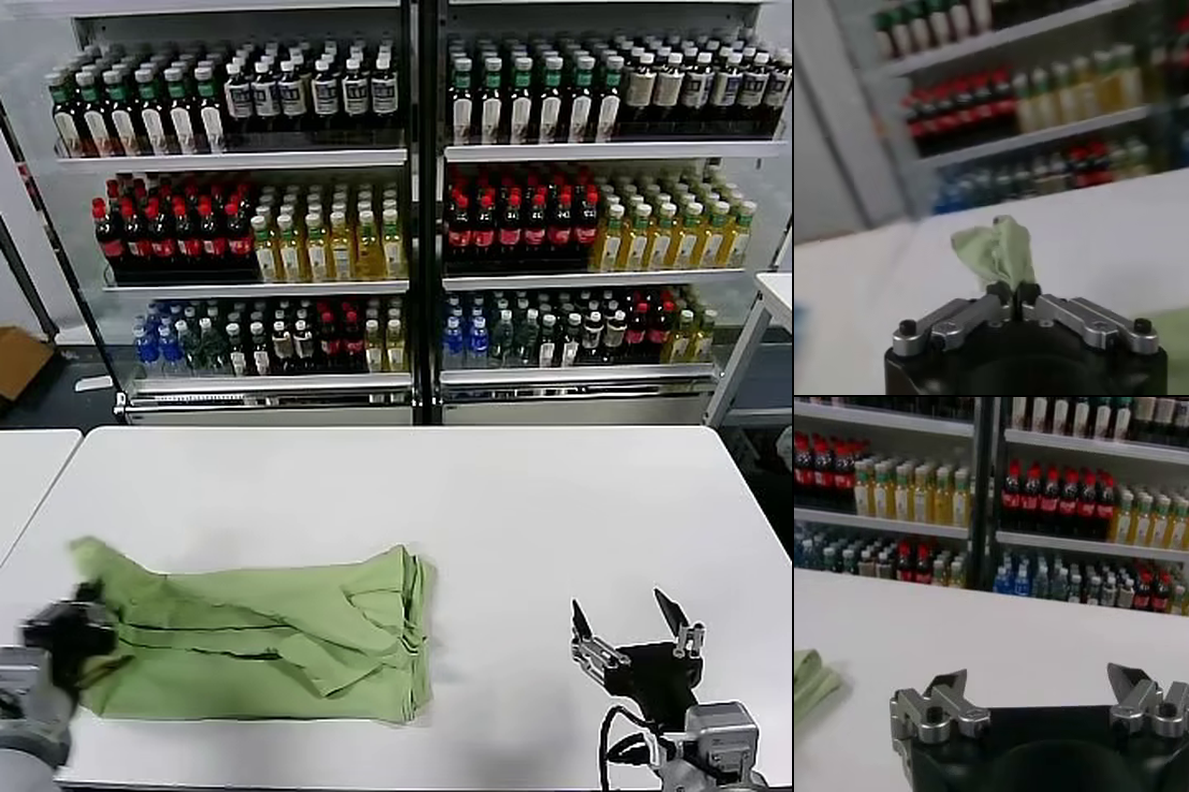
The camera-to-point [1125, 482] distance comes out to 1.54 meters.
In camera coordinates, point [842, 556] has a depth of 1.48 meters.
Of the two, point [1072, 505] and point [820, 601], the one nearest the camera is point [820, 601].
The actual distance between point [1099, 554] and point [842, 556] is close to 1.09 meters.
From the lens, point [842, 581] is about 0.66 meters away.
